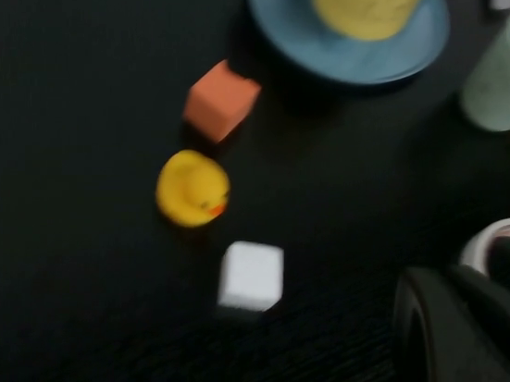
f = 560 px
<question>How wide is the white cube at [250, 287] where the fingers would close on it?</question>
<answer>The white cube at [250, 287]: about 4.3 centimeters.</answer>
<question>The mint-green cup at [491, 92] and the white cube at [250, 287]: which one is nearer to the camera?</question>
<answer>It's the white cube.</answer>
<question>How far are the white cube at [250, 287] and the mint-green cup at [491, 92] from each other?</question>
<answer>I get 30.5 centimeters.</answer>
